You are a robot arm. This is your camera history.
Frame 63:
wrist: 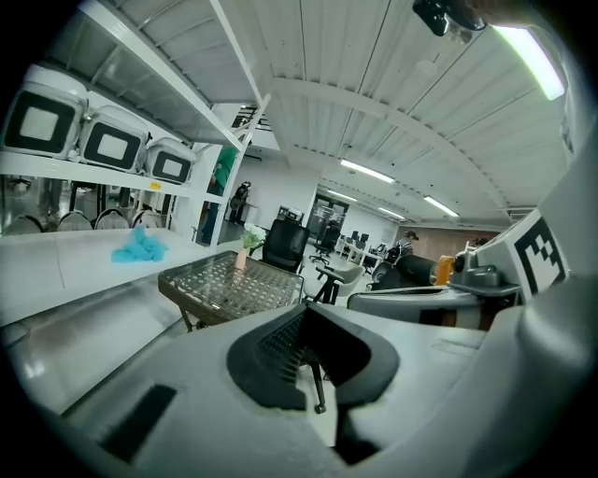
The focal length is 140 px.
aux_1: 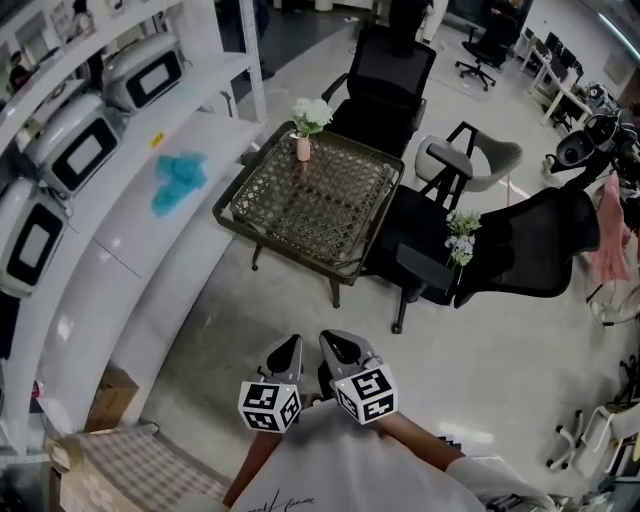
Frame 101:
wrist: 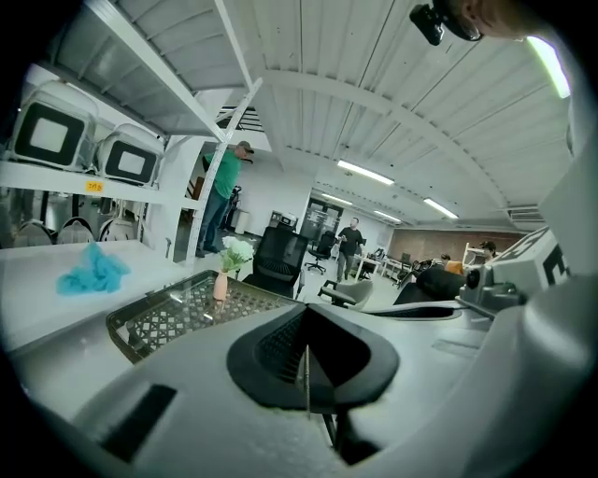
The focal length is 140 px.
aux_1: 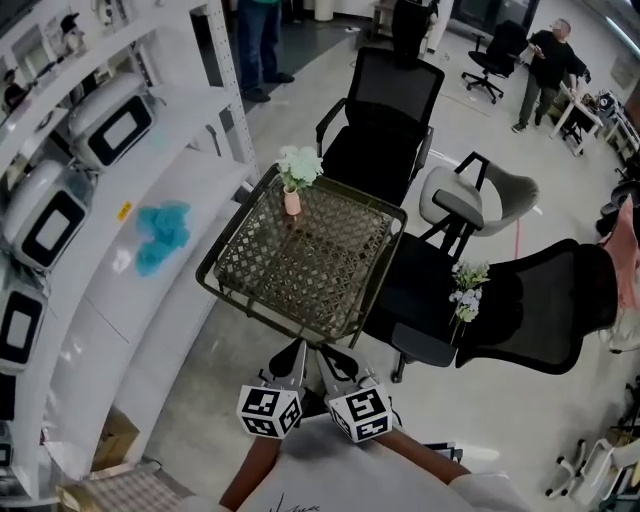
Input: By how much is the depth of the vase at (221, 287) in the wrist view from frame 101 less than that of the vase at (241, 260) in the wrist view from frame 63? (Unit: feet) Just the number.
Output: 0.9
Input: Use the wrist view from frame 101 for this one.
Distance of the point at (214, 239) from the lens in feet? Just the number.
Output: 6.5
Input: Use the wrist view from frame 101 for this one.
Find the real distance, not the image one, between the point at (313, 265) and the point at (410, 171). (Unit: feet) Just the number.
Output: 10.9
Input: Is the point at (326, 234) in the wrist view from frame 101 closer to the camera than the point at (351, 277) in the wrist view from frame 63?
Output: no
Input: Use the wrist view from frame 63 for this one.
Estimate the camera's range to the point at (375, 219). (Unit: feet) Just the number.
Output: 15.9
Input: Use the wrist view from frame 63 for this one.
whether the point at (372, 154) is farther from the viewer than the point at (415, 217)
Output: no
